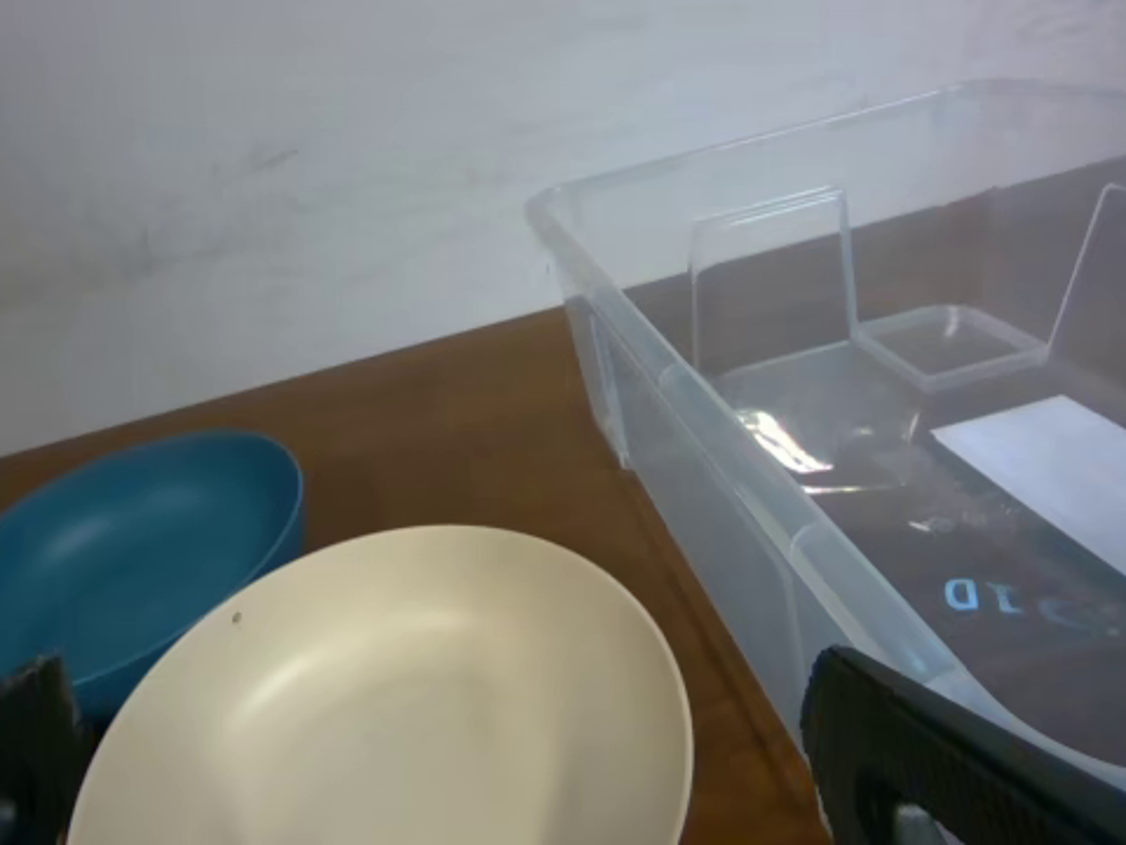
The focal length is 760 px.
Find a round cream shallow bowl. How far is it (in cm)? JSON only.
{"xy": [425, 695], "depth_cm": 31.3}
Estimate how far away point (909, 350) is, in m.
0.448
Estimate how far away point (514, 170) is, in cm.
57.0
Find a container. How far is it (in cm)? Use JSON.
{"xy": [883, 285], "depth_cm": 46.5}
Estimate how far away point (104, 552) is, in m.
0.453
